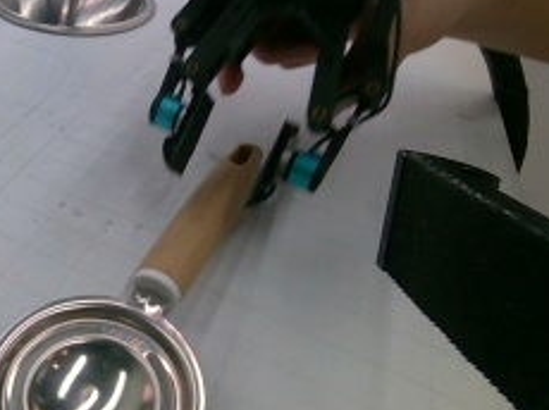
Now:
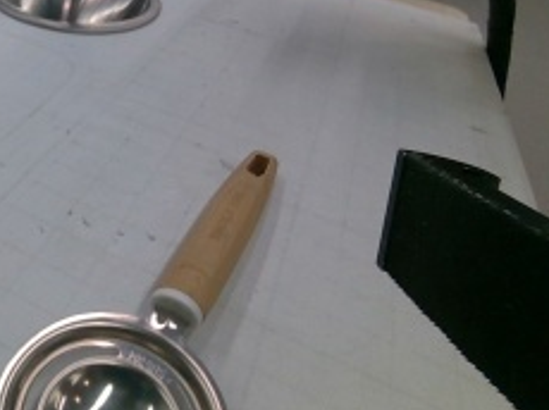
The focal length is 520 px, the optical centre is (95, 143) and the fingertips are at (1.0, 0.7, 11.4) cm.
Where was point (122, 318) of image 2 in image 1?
[107, 299]
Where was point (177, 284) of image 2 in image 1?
[157, 265]
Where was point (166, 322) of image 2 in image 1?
[146, 300]
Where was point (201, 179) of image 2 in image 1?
[190, 171]
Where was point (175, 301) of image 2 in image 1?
[154, 280]
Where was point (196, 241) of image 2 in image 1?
[178, 225]
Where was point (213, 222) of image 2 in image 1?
[194, 208]
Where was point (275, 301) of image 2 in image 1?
[257, 282]
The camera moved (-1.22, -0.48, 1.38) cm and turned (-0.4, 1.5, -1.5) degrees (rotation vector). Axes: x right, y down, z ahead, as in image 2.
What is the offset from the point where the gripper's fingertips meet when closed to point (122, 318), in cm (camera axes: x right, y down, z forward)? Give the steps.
Match in image 1: (107, 299)
Lens distortion: small
Corrected for the turn = (107, 299) rotated by (0.4, -1.5, 1.5) degrees = (89, 295)
Parallax in x = 89 − 122 = -33 px
Pixels from centre = 89 − 95 = -6 px
Depth = (focal length × move right − pixels from centre × move ahead) / parallax = (520 × (-1.22) − (-6) × 1.38) / (-33) = (-634.4 − (-8.28)) / (-33) = -626.12 / (-33) = 19.0 cm
Right of the camera = (x − centre x) × depth / focal length = (122 − 95) × 19.0 / 520 = 1.0 cm
Down from the camera = (y − centre y) × depth / focal length = (318 − 143) × 19.0 / 520 = 6.4 cm
Offset = (right, down, depth) − fingertips = (1.0, 6.4, 19.0) − (1.0, 0.7, 11.4) = (0.0, 5.7, 7.6) cm
Between the fingers? no
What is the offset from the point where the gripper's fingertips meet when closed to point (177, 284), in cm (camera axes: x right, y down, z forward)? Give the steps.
Match in image 1: (157, 265)
Lens distortion: small
Corrected for the turn = (157, 265) rotated by (0.4, -1.5, 1.5) degrees = (140, 262)
Parallax in x = 140 − 177 = -37 px
Pixels from centre = 140 − 95 = 45 px
Depth = (focal length × move right − pixels from centre × move ahead) / parallax = (520 × (-1.22) − 45 × 1.38) / (-37) = (-634.4 − 62.1) / (-37) = -696.5 / (-37) = 18.8 cm
Right of the camera = (x − centre x) × depth / focal length = (177 − 95) × 18.8 / 520 = 3.0 cm
Down from the camera = (y − centre y) × depth / focal length = (284 − 143) × 18.8 / 520 = 5.1 cm
Offset = (right, down, depth) − fingertips = (3.0, 5.1, 18.8) − (1.0, 0.7, 11.4) = (2.0, 4.4, 7.4) cm
Between the fingers? no
